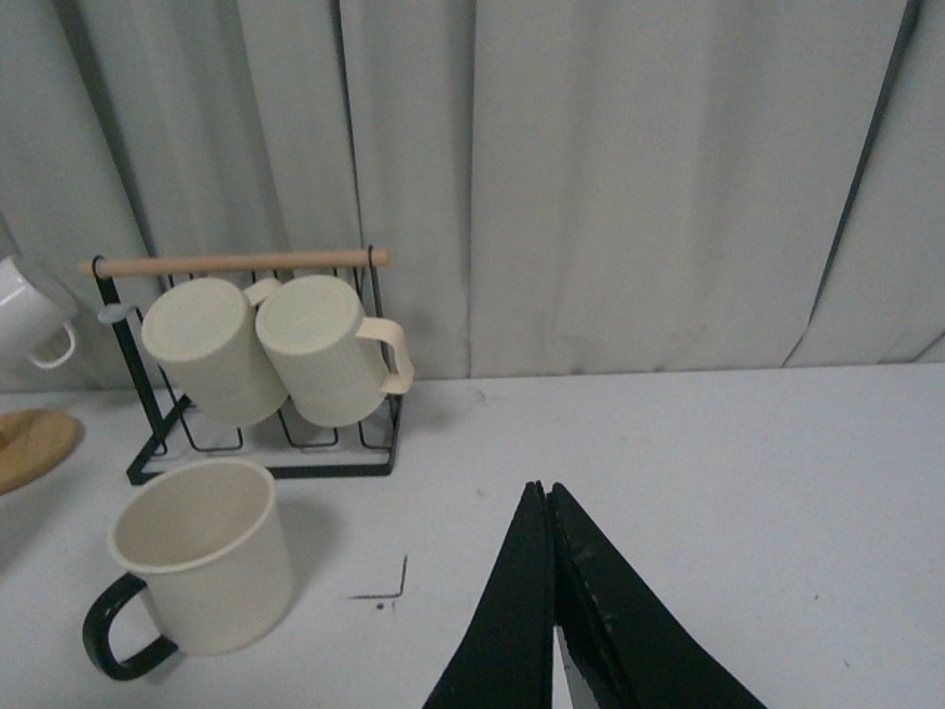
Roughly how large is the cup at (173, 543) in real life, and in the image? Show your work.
Actual size ≈ 11.1 cm
Endpoints: (156, 479), (204, 654)
Size in pixels = √((204 − 156)² + (654 − 479)²) = 181 px
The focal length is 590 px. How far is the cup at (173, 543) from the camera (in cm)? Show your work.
Distance from the camera = focal length × actual size / size in pixels = 590 × 11.1 / 181 = 36.2 cm
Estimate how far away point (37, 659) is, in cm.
36.2
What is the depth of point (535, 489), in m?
0.10
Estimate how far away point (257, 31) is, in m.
0.42
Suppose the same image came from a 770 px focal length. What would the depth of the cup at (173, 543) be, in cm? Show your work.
Distance from the camera = focal length × actual size / size in pixels = 770 × 11.1 / 181 = 47.2 cm
